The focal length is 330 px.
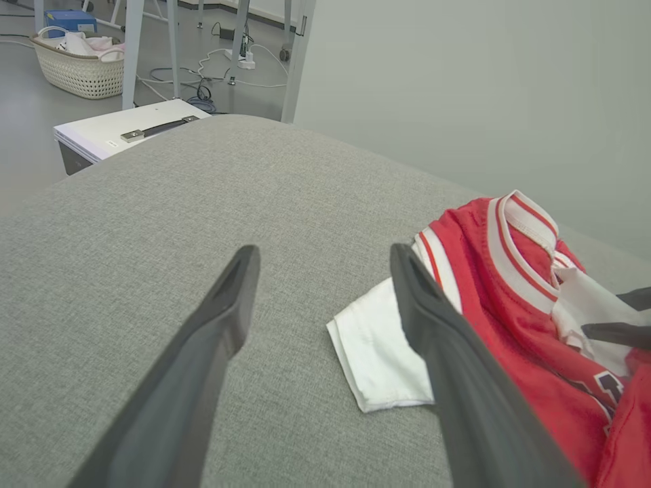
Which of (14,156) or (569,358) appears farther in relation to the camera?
(14,156)

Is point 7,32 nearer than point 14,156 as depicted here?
No

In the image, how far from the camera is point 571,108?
0.53 metres

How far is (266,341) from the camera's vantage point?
20.0cm

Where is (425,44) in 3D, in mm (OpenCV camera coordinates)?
(169, -339, 551)

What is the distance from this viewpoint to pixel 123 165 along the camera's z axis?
0.32 meters

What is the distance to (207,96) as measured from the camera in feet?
4.40

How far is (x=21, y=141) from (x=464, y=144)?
1.16 m

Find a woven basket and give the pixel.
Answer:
[78, 64]

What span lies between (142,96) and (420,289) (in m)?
1.44

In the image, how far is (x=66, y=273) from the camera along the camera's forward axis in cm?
20.5

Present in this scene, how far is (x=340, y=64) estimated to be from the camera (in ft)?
2.04

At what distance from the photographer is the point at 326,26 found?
0.59m

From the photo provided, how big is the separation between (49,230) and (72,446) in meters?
0.16

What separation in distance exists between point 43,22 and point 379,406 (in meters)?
1.76

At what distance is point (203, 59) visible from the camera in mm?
1708

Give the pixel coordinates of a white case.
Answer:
[128,129]

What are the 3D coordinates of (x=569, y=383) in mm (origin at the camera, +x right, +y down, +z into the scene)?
(152, 87, 210)

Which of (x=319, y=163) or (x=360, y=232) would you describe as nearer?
(x=360, y=232)
